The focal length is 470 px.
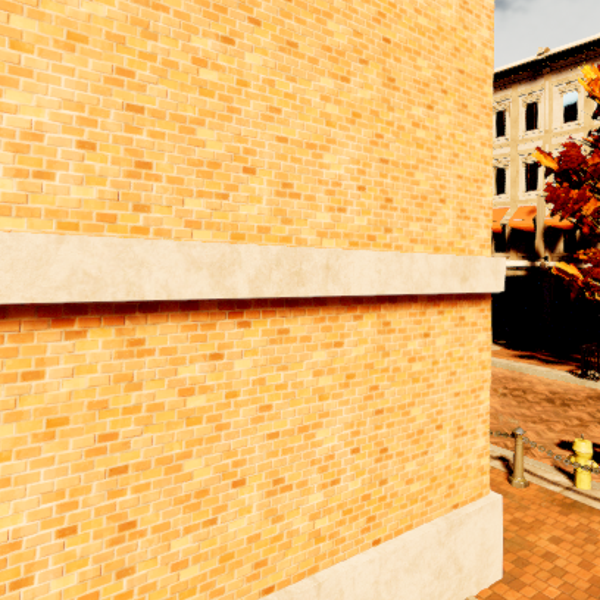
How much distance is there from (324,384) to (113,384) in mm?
1720

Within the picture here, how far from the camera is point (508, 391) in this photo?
13954 millimetres

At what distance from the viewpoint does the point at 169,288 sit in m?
3.08

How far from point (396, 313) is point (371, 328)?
35cm

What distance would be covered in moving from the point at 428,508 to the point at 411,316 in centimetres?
192

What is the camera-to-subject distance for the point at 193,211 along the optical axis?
127 inches

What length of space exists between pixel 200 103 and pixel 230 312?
151cm

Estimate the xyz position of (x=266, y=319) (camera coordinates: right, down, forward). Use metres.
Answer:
(-0.25, 0.13, 3.67)

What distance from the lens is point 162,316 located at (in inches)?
125

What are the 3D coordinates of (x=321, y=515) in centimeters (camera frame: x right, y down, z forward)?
(17, 174, 416)

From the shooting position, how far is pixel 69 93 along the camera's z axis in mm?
2686

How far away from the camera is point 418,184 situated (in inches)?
180

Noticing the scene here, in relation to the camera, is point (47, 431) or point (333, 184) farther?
point (333, 184)

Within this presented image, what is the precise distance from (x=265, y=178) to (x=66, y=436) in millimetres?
2161

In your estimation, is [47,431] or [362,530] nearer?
[47,431]

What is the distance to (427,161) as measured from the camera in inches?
182

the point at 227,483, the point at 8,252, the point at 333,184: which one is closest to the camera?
the point at 8,252

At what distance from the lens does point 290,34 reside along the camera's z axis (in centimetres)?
355

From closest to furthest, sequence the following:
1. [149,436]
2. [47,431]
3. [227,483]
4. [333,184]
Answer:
[47,431]
[149,436]
[227,483]
[333,184]

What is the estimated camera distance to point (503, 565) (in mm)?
5872

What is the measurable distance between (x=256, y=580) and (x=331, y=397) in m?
1.42

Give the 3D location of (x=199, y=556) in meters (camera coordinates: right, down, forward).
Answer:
(-0.70, 1.74, 3.52)

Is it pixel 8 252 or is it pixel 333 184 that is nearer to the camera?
pixel 8 252
